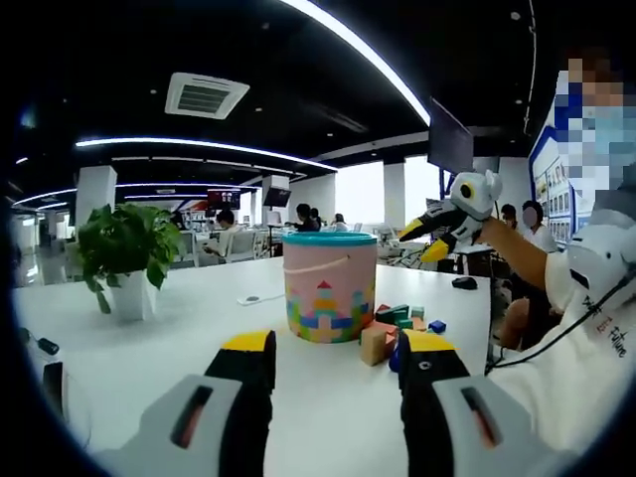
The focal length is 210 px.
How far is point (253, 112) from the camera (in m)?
2.848
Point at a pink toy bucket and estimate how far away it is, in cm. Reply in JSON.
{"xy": [330, 288], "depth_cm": 36.0}
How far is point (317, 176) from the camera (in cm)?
631.6
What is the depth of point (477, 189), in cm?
26.5
